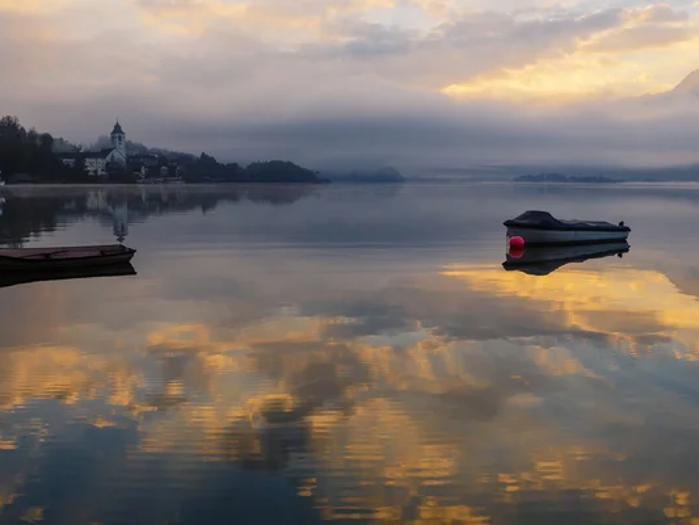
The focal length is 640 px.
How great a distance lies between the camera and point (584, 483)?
11399 mm

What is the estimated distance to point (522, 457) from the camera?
12421mm

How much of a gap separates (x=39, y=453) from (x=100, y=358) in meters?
6.69

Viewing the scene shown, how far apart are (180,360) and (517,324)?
12417mm

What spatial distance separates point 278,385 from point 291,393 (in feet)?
2.27

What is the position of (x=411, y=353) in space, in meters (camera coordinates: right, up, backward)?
(1.91, -2.82, -19.66)

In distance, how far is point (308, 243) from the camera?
52.8 metres

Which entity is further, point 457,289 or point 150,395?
point 457,289

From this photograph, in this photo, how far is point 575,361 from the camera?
18889 millimetres

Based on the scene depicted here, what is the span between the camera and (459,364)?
18555 mm

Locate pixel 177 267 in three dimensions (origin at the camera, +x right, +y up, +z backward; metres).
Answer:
(-10.35, -0.28, -38.39)

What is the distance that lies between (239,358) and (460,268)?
23.0 meters

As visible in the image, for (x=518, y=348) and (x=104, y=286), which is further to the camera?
(x=104, y=286)

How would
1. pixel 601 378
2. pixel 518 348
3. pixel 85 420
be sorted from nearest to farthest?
pixel 85 420, pixel 601 378, pixel 518 348

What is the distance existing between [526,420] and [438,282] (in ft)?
63.3

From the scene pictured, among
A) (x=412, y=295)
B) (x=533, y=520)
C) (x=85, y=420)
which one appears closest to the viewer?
(x=533, y=520)

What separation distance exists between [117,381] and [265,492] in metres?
7.37

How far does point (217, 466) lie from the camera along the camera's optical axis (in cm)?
1184

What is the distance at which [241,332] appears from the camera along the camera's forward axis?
72.6 ft

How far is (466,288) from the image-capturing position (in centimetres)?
3186

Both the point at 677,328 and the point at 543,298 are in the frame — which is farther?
the point at 543,298

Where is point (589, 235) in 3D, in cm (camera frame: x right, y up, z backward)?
(2081, 233, -5498)

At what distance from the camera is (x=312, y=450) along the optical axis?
12.6 meters
